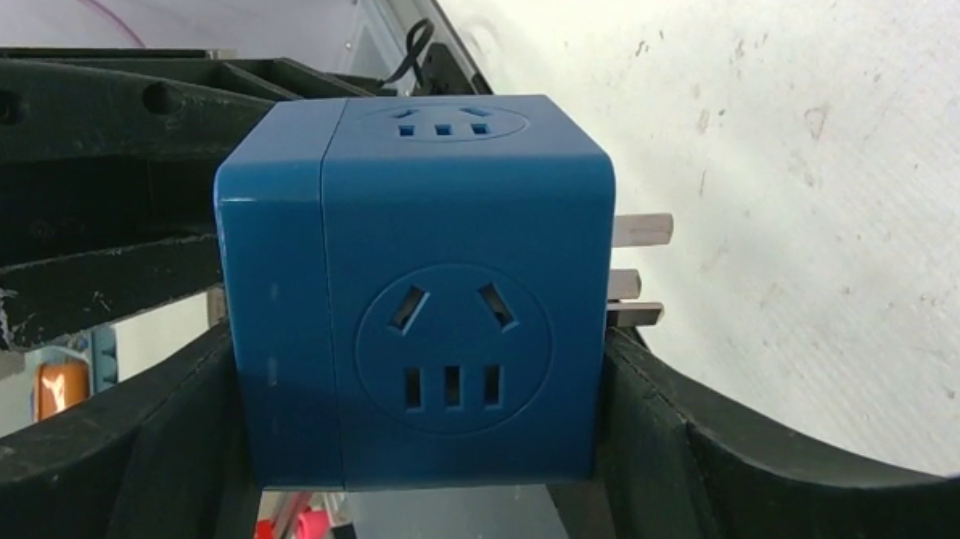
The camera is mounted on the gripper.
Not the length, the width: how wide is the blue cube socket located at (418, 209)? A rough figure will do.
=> Around 2 in, I'd say.
